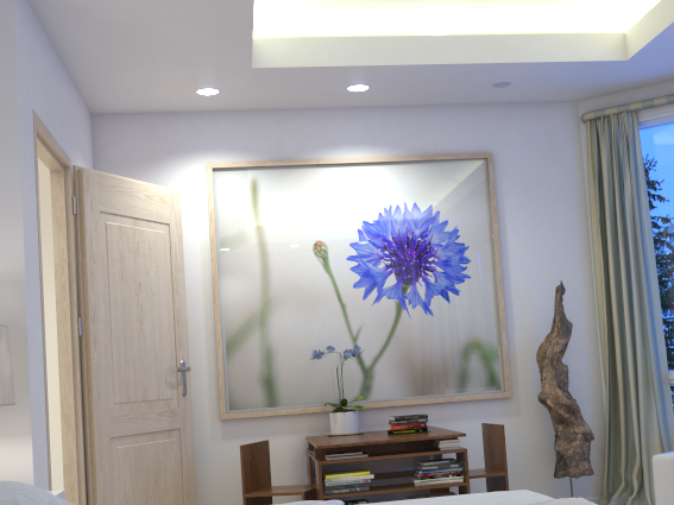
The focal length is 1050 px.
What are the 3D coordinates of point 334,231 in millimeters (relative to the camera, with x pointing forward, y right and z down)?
(6144, -11, -123)

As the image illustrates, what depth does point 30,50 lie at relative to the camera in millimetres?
4295

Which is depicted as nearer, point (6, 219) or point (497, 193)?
point (6, 219)

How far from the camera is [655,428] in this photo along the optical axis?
5921mm

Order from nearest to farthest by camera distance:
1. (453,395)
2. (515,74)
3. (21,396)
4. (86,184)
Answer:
(21,396), (86,184), (515,74), (453,395)

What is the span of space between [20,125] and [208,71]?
156 cm

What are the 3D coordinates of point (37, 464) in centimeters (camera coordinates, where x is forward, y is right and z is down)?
(390, -108, 77)

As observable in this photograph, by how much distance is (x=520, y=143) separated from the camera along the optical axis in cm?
632

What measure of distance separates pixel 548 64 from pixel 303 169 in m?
1.54

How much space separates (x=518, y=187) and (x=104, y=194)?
2.44 m

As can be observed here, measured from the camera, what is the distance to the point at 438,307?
242 inches

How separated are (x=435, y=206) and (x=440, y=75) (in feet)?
2.85

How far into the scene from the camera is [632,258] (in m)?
6.03

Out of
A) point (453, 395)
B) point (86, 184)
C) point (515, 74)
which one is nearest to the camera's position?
point (86, 184)

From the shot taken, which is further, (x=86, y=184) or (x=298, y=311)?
(x=298, y=311)

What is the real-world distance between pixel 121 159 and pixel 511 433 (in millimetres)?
2741

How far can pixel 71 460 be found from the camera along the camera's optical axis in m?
4.96

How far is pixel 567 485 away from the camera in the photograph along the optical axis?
6.10 meters

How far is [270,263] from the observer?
6.09m

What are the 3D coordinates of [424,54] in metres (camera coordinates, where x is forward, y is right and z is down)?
(5.47, 0.46, -1.03)

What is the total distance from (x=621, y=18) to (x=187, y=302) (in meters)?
2.87

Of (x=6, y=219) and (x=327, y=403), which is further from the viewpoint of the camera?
(x=327, y=403)

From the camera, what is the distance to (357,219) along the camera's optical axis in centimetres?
616
